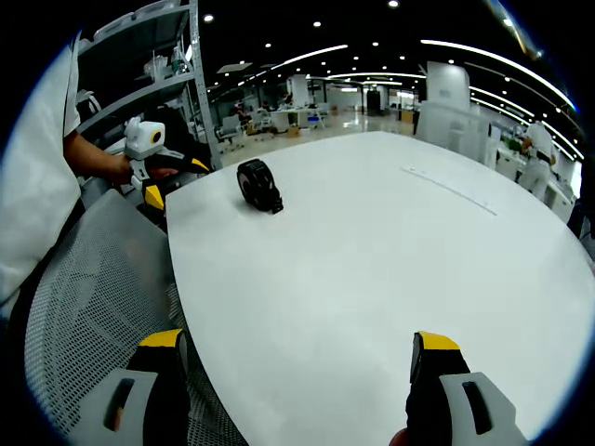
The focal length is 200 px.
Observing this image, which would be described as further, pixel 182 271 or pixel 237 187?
pixel 237 187

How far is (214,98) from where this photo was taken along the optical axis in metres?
4.332

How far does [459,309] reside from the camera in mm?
148

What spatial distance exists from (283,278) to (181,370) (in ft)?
0.529

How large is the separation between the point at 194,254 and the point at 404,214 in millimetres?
342

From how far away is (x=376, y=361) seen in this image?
5.22 inches

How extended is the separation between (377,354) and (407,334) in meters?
0.035

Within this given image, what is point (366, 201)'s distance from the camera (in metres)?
0.330

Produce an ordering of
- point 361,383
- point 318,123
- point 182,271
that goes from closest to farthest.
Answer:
point 361,383 < point 182,271 < point 318,123

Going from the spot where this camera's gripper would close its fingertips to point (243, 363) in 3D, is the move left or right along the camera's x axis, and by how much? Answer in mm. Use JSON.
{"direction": "left", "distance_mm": 55}

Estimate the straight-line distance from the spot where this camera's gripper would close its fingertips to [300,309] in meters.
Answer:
0.058

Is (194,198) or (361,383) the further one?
(194,198)

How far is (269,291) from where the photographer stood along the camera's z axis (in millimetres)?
206

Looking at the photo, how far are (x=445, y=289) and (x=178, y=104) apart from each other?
210.6 cm

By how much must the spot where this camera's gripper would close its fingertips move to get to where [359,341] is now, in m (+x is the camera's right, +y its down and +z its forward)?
(0.048, 0.032, 0.025)

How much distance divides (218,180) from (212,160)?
0.646 metres

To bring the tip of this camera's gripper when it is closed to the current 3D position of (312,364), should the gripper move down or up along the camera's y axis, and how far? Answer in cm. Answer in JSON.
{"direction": "down", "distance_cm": 4.6}

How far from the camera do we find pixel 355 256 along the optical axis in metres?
0.229

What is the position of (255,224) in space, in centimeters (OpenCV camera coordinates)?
(-7.7, -1.9, 32.6)

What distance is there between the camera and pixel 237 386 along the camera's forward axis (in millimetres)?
124

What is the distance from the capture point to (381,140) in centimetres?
68.1

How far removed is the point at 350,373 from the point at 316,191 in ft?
1.076

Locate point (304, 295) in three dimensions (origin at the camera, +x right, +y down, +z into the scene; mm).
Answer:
(4, 61, 196)

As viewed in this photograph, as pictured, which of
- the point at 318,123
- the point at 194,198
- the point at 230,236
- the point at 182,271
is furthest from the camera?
the point at 318,123

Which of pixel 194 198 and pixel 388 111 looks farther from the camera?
pixel 388 111

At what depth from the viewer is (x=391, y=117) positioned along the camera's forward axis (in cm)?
465.2

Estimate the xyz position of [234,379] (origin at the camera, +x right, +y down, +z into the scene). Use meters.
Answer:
(-0.057, 0.125, 0.130)
